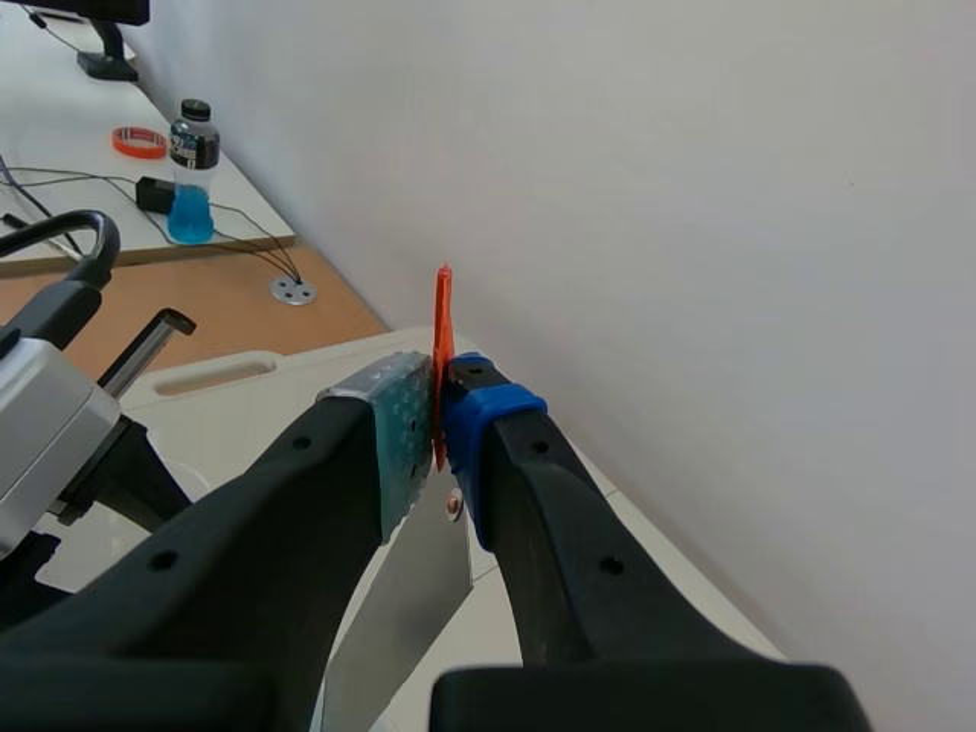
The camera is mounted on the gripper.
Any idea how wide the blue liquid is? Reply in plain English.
0.060 meters, roughly.
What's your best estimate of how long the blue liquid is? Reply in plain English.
0.093 meters, roughly.
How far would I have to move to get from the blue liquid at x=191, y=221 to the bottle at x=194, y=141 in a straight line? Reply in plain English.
0.147 meters or so.
